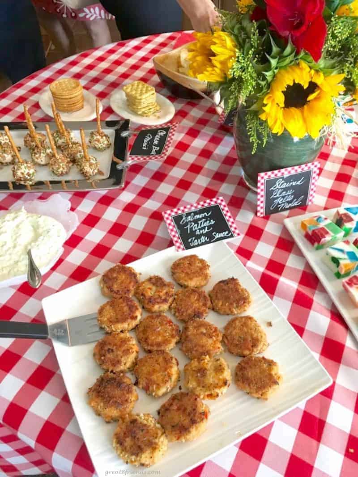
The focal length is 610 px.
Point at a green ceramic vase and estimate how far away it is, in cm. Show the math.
Pixel: (271, 151)
Edges: (236, 149), (318, 153)
Size in pixels = √((318 - 236)² + (153 - 149)²) = 82 px
True size ≈ 13.4 cm
Depth = focal length × true size / size in pixels = 610 × 13.4 / 82 = 99.7 cm
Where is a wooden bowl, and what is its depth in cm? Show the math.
Pixel: (176, 78)
Edges: (159, 54), (197, 98)
Size in pixels = √((197 - 159)² + (98 - 54)²) = 58 px
True size ≈ 12.2 cm
Depth = focal length × true size / size in pixels = 610 × 12.2 / 58 = 128.3 cm
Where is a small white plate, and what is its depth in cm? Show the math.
Pixel: (148, 121)
Edges: (109, 103), (173, 115)
Size in pixels = √((173 - 109)² + (115 - 103)²) = 65 px
True size ≈ 13.5 cm
Depth = focal length × true size / size in pixels = 610 × 13.5 / 65 = 126.7 cm
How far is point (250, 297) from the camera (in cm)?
90.9
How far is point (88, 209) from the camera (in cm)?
108.1
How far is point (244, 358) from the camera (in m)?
0.86
